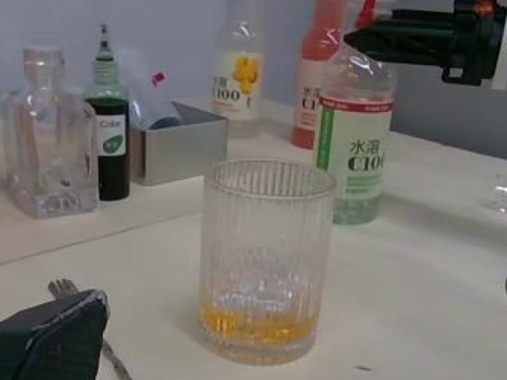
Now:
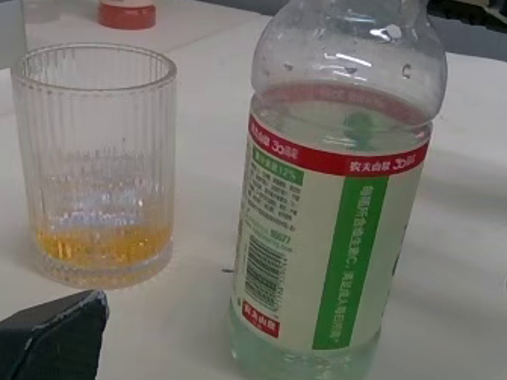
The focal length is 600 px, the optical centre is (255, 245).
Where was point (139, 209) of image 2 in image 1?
[288, 300]
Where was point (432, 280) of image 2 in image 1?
out of view
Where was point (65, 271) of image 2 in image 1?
[220, 344]
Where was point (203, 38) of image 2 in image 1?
hidden
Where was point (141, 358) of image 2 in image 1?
out of view
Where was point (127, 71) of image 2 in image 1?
[298, 185]
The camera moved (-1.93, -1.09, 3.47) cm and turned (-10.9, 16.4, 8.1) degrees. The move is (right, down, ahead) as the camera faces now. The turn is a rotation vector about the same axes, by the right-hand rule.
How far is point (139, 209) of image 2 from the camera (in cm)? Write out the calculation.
Match in image 1: (288, 300)
Lens distortion: small
With the camera's turn undone = (288, 300) rotated by (10.9, -16.4, -8.1) degrees = (113, 192)
Disparity in x = 113 − 139 = -26 px
Pixels from centre = 113 − 255 = -142 px
Depth = (focal length × move right − pixels from centre × move ahead) ÷ disparity = (600 × (-1.93) − (-142) × 3.47) ÷ (-26) = (-1158 − (-492.74)) ÷ (-26) = -665.26 ÷ (-26) = 25.6 cm
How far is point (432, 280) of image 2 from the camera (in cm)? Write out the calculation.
Match in image 1: out of view, so can't triangulate
Depth ≈ 30.0 cm
